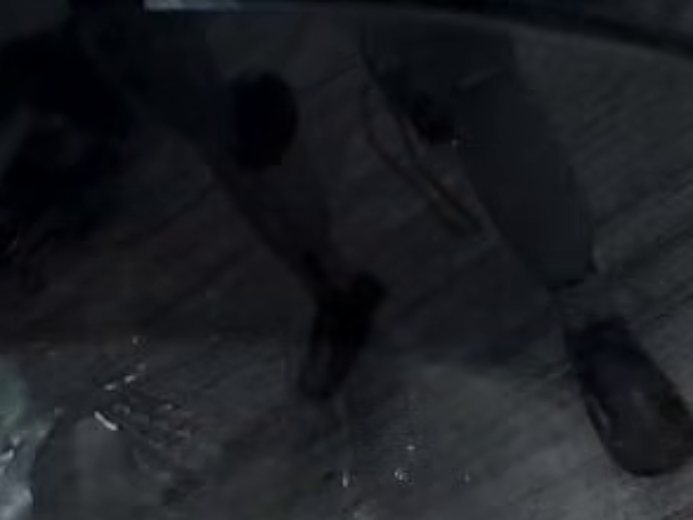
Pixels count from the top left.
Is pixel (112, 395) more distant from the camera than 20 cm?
nope
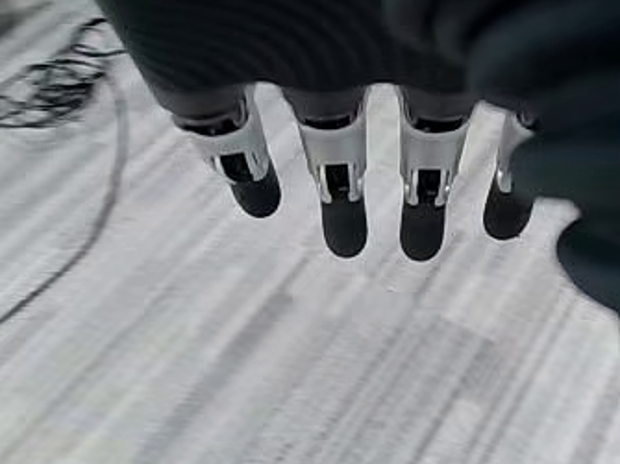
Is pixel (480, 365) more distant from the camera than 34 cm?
yep
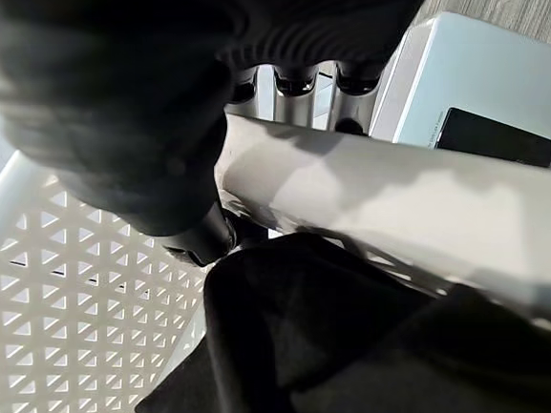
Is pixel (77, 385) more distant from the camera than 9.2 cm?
yep
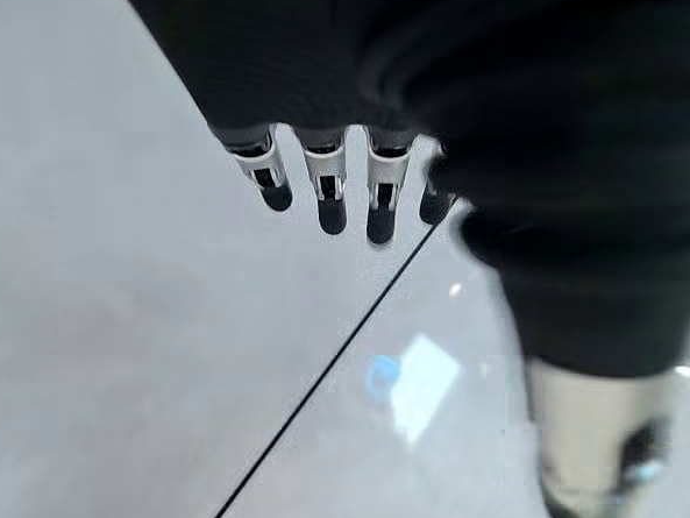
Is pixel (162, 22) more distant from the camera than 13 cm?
nope
